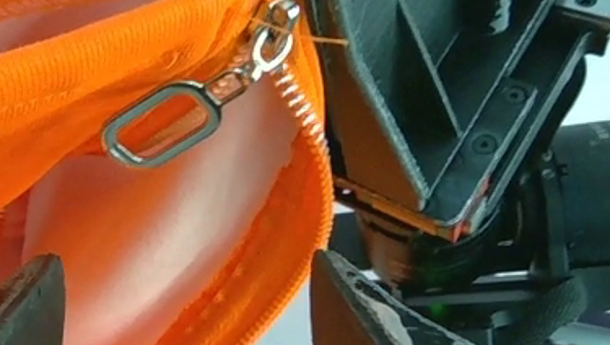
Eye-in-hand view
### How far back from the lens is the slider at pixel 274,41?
13.4 centimetres

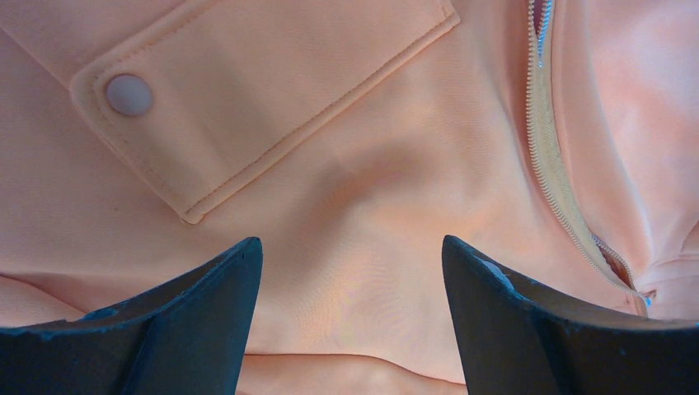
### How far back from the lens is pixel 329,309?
19.0 centimetres

